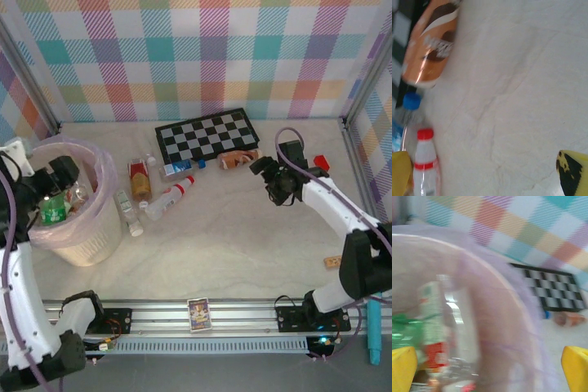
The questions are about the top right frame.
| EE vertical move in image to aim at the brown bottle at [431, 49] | up |
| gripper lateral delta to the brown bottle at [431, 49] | left: 6.7cm |
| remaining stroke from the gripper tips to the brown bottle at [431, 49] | 15.2cm |
